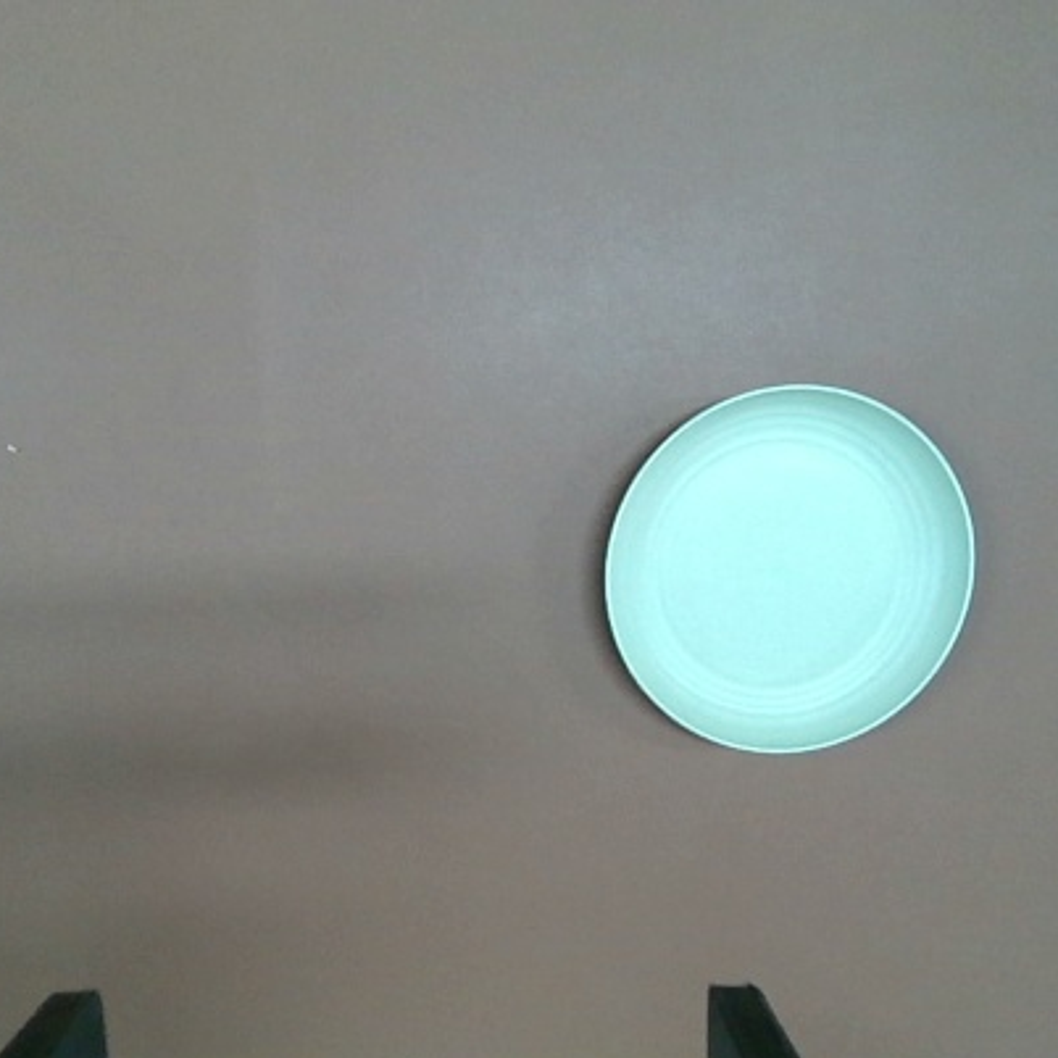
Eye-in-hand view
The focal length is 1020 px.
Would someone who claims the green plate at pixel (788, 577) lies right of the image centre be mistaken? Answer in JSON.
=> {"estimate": "no"}
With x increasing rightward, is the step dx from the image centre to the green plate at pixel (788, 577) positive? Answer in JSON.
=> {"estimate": "yes"}
